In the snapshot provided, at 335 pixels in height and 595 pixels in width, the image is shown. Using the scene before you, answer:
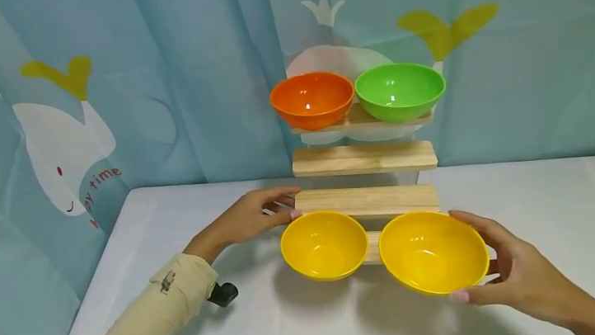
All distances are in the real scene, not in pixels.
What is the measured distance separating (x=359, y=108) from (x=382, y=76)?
0.055 m

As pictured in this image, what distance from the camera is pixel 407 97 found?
0.551m

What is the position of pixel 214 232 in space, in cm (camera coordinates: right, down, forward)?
(-11.0, 9.6, 50.7)

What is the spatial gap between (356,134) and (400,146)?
128mm

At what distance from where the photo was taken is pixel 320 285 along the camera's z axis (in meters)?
0.583

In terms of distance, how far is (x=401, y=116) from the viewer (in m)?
0.542

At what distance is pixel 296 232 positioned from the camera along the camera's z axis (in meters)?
0.538

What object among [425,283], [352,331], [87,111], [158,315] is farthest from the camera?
[87,111]

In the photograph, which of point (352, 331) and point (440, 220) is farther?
point (352, 331)

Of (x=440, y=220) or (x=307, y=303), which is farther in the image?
(x=307, y=303)

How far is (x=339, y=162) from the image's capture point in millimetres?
575

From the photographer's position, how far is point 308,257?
21.28 inches

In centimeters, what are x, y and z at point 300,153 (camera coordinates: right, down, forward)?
(0.4, -2.3, 60.0)

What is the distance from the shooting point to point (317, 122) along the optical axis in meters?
0.553

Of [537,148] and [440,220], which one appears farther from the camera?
[537,148]

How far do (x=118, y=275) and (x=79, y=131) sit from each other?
28.5cm

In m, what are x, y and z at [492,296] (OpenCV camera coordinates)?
(0.188, 0.139, 0.391)

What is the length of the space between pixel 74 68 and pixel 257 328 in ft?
1.674

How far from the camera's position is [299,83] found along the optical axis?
57.0cm

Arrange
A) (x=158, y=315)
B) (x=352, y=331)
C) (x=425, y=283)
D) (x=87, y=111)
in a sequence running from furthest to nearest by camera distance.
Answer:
(x=87, y=111) → (x=352, y=331) → (x=425, y=283) → (x=158, y=315)

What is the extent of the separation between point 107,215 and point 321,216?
19.51 inches

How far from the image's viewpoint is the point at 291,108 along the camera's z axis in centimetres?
56.6

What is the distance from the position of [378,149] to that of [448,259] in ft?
0.658
